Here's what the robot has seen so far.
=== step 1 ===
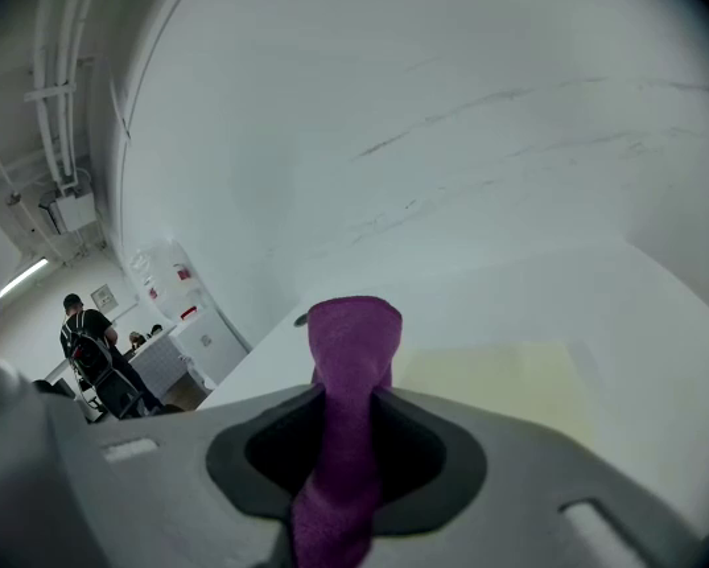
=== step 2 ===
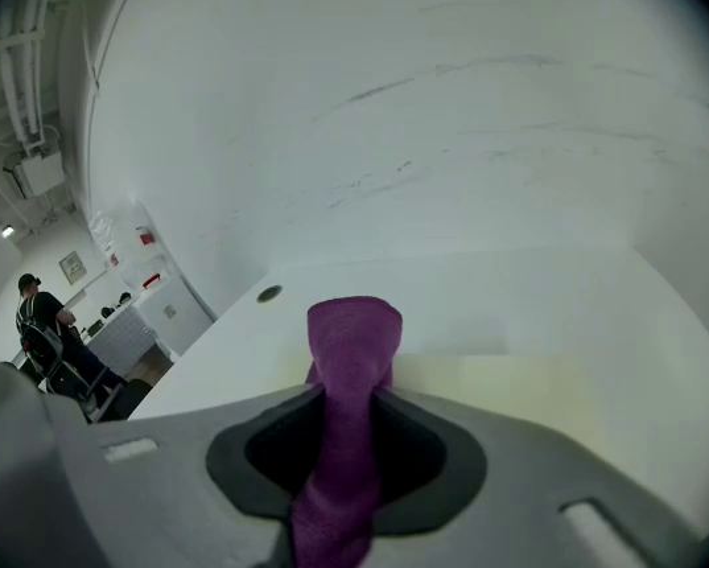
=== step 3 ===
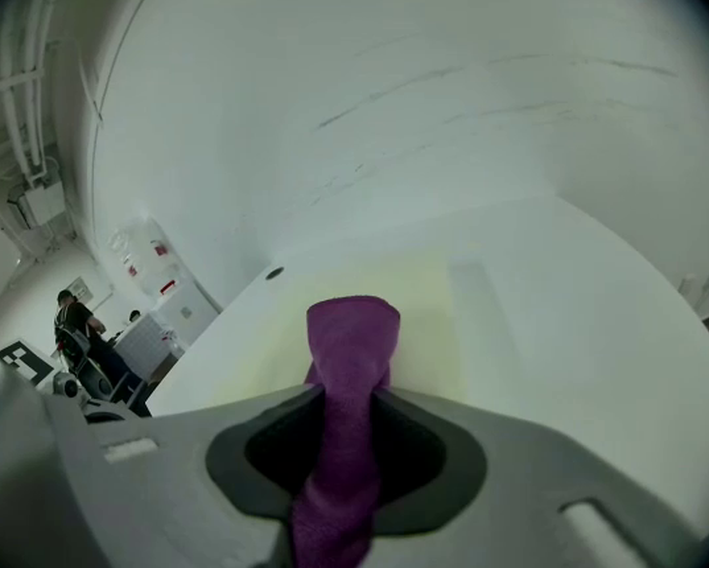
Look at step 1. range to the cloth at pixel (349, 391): 9 centimetres
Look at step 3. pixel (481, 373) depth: 16 centimetres
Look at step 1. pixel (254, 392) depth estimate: 33 centimetres
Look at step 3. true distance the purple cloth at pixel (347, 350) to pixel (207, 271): 114 centimetres
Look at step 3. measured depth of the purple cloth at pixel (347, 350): 10 centimetres
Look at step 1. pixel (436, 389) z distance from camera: 22 centimetres
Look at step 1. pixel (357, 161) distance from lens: 39 centimetres
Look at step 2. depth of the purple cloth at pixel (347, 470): 8 centimetres
